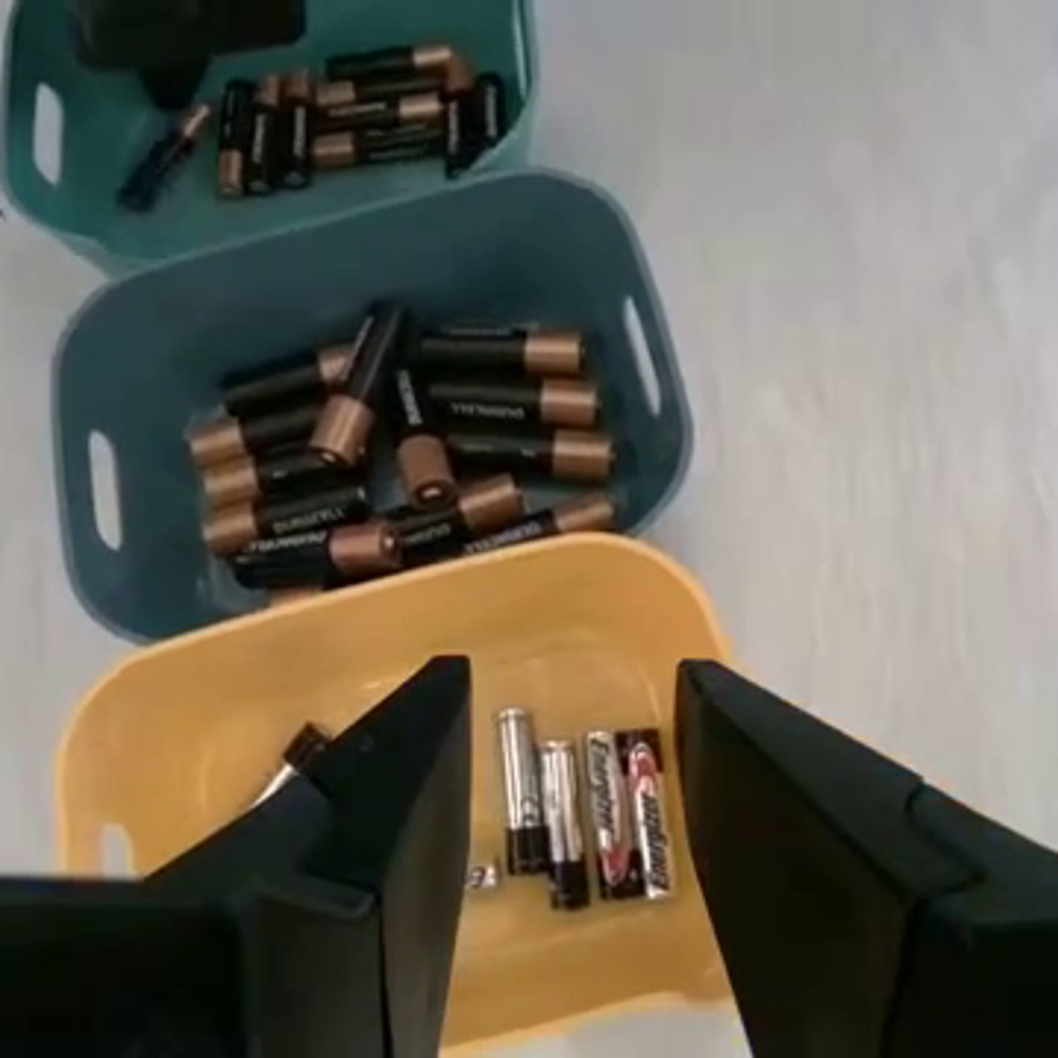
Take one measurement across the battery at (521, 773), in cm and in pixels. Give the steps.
Real size ~ 4.2 cm
Edge pixels: (516, 709), (529, 873)
Apparent size = sqrt((529 - 516)**2 + (873 - 709)**2) = 165 px
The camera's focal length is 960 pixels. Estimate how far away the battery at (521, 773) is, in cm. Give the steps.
Depth = focal length * real size / apparent size = 960 * 4.2 / 165 = 24.4 cm
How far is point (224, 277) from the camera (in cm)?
25.5
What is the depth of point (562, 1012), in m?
0.215
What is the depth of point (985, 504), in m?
0.268
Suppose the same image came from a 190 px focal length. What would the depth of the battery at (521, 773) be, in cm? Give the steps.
Depth = focal length * real size / apparent size = 190 * 4.2 / 165 = 4.8 cm
